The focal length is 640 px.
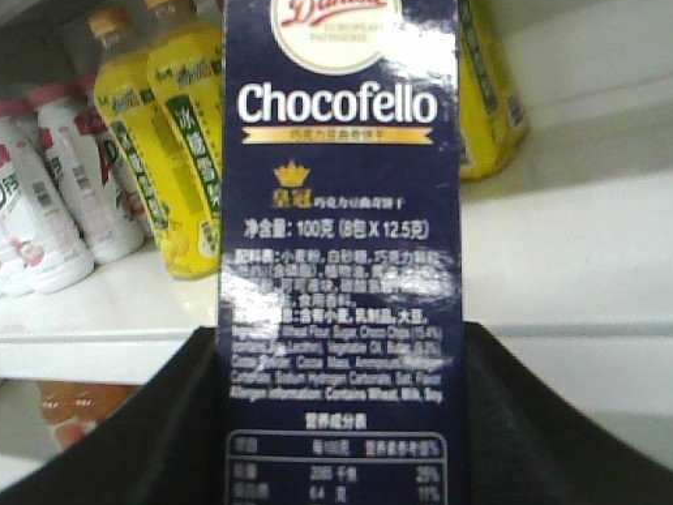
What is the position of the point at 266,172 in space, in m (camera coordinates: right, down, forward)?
(-0.012, -0.013, 0.106)

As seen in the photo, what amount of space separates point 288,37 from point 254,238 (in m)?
0.04

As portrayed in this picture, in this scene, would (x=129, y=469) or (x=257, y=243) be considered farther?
(x=257, y=243)

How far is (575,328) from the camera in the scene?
266 mm

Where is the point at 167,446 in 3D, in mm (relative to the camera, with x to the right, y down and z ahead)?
(-20, 23, 78)

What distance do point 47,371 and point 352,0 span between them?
0.49 meters

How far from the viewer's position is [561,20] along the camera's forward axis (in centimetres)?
51.9

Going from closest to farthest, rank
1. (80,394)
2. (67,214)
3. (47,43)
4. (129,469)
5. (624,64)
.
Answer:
(129,469) → (624,64) → (67,214) → (80,394) → (47,43)

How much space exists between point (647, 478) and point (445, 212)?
4.9 centimetres

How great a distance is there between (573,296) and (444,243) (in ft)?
0.66

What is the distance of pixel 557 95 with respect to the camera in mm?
545

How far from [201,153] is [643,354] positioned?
1.046ft

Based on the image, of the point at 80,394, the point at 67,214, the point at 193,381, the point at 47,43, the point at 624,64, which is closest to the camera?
the point at 193,381

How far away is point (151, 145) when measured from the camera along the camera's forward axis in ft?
1.58

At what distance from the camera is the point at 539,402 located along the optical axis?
0.09 m

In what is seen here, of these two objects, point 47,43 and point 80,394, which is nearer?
point 80,394

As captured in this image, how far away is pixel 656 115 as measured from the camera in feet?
1.60

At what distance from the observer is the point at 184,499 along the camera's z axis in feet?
0.28

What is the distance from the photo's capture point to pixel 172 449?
7.9 centimetres

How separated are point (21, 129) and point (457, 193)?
64.3 centimetres

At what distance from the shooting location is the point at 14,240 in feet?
2.14

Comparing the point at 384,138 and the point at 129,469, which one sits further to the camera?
the point at 384,138

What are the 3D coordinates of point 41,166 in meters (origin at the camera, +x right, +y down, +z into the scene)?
(-0.300, -0.088, 0.649)
